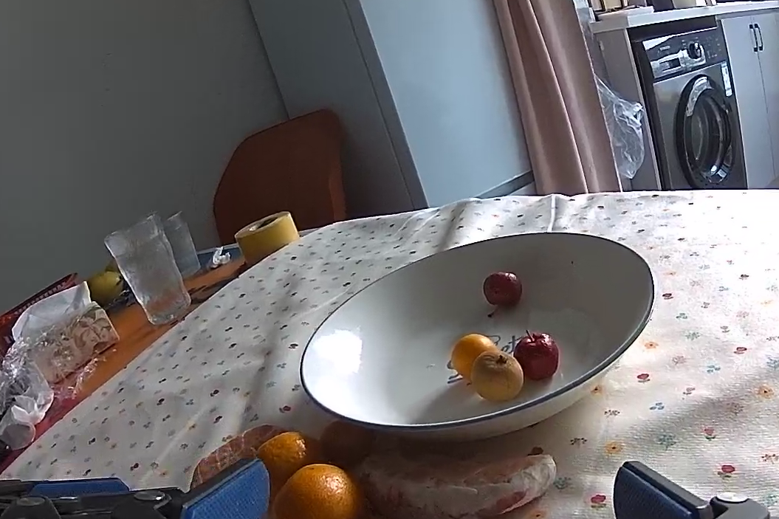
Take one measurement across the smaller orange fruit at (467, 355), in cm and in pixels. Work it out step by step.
Actual size ≈ 2.4 cm
Opposite edges: (454, 369), (485, 336)
Size in pixels = √((485 − 454)² + (369 − 336)²) = 45 px
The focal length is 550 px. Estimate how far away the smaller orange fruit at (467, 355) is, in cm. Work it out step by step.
Distance from the camera = focal length × actual size ÷ size in pixels = 550 × 2.4 ÷ 45 = 29.3 cm
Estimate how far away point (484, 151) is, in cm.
121.4
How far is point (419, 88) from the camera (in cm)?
108.1
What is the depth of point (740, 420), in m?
0.220
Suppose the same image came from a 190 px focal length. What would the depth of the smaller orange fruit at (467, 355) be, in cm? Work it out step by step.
Distance from the camera = focal length × actual size ÷ size in pixels = 190 × 2.4 ÷ 45 = 10.1 cm
